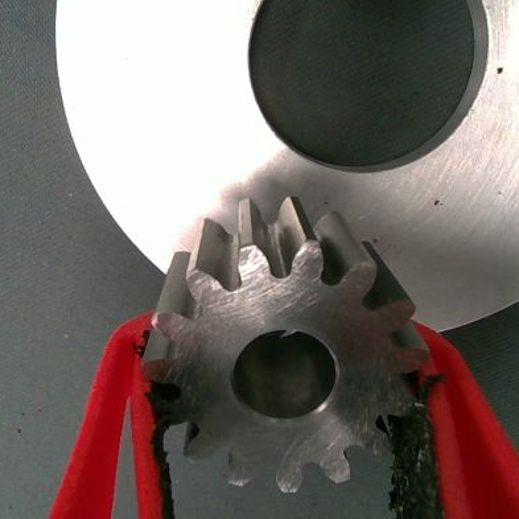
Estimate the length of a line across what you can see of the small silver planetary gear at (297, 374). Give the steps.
True size ≈ 3.9 cm
Edge pixels: (196, 247), (354, 445)
Apparent size = √((354 − 196)² + (445 − 247)²) = 253 px
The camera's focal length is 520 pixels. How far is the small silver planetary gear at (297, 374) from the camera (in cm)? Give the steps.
Distance from the camera = focal length × true size ÷ apparent size = 520 × 3.9 ÷ 253 = 8.0 cm
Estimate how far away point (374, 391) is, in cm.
7.6
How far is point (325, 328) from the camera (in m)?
0.074
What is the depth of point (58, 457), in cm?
15.2
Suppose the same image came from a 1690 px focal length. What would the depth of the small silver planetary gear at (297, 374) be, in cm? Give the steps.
Distance from the camera = focal length × true size ÷ apparent size = 1690 × 3.9 ÷ 253 = 26.1 cm
